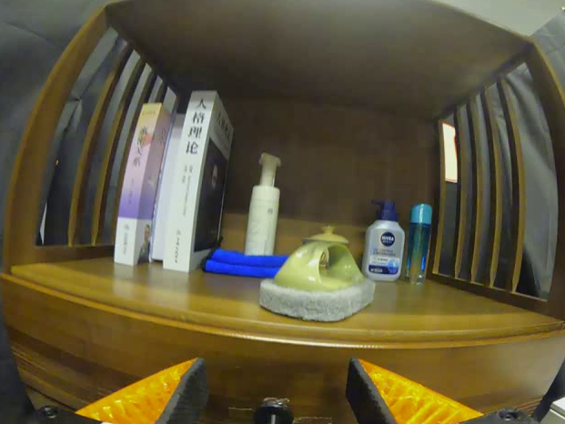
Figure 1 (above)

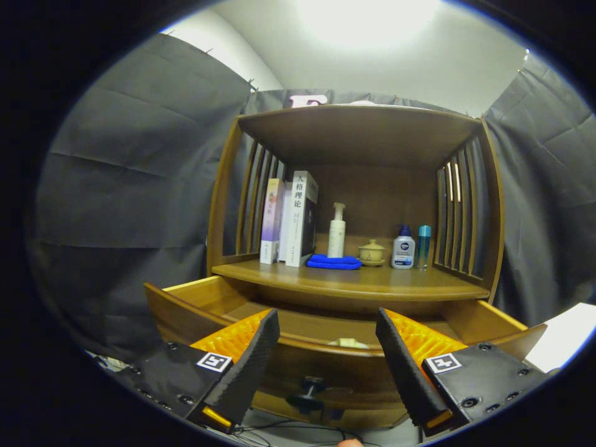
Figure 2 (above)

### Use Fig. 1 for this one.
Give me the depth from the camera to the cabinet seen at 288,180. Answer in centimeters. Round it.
56 centimeters

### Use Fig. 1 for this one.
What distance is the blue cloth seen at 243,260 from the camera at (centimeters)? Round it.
38 centimeters

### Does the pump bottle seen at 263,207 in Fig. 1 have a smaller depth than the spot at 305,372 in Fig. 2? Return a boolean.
false

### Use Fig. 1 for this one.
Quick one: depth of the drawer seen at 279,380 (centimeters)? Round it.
17 centimeters

